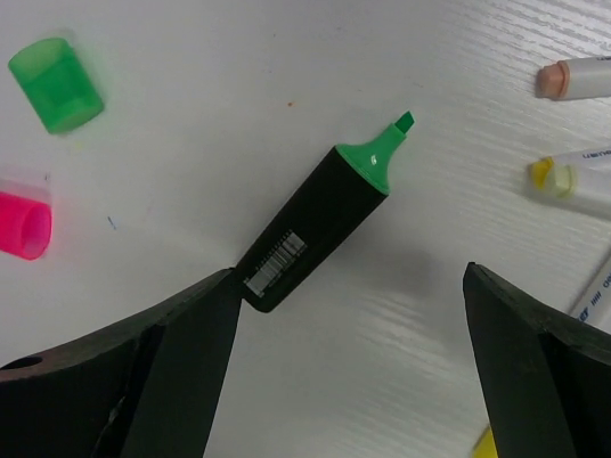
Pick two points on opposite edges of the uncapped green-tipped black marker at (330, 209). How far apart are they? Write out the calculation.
True size ~ 2.6 cm
Endpoints: (304, 182), (352, 231)
Apparent size = sqrt((352 - 304)**2 + (231 - 182)**2) = 69 px
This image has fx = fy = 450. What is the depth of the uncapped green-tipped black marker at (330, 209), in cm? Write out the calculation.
Distance = focal length * true size / apparent size = 450 * 2.6 / 69 = 17.0 cm
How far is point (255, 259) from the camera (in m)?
0.180
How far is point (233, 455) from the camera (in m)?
0.214
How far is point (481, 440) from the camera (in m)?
0.193
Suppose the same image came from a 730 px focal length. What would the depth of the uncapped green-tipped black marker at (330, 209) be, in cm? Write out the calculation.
Distance = focal length * true size / apparent size = 730 * 2.6 / 69 = 27.5 cm
